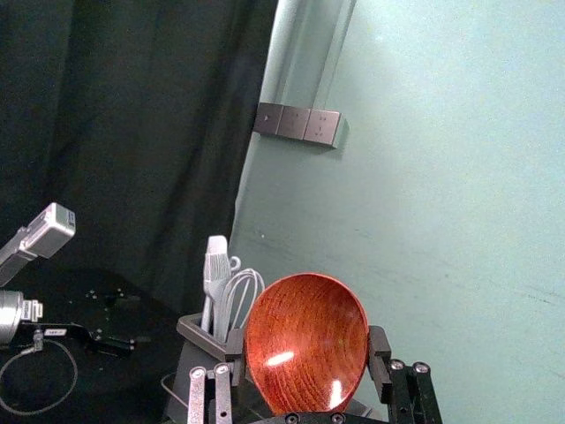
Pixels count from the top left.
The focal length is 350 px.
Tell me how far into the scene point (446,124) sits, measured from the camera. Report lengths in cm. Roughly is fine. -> 78 centimetres
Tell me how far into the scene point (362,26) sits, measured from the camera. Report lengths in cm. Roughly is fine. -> 89 centimetres
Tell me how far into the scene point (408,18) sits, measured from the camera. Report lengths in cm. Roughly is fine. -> 83 centimetres
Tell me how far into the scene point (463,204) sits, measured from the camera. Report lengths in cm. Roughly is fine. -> 76 centimetres
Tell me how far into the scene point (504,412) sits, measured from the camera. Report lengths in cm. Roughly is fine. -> 70 centimetres
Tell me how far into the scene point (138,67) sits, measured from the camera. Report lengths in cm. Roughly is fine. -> 78 centimetres
